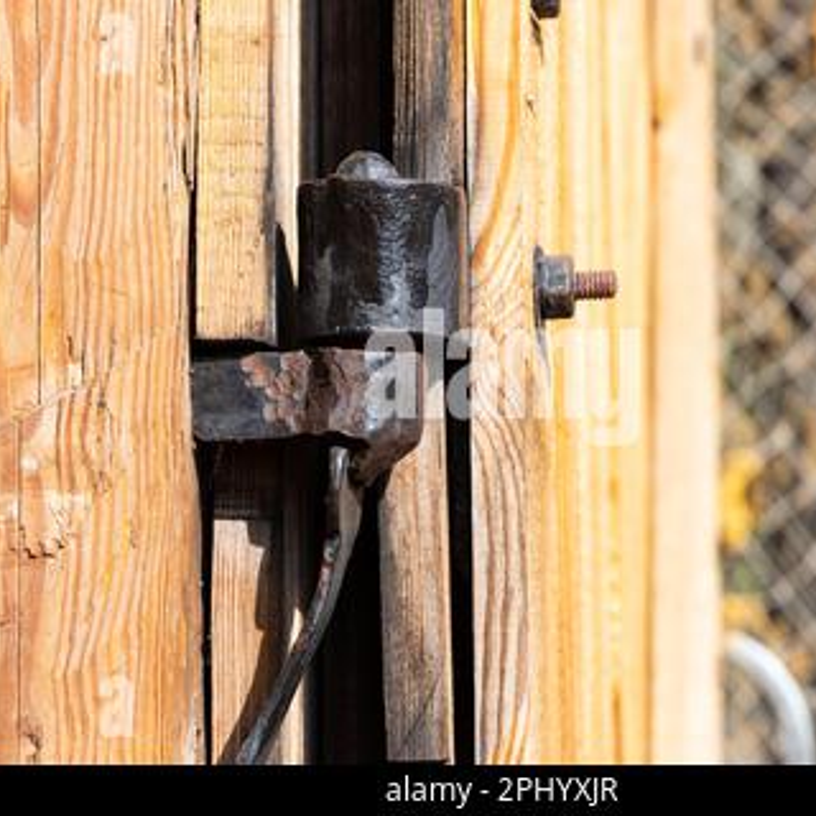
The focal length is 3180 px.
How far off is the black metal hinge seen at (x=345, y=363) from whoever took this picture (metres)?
1.336 m
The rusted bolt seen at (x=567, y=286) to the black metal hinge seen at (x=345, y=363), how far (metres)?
0.173 m
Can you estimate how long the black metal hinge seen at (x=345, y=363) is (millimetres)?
257 mm
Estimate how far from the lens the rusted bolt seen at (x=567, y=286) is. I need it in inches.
58.0 in
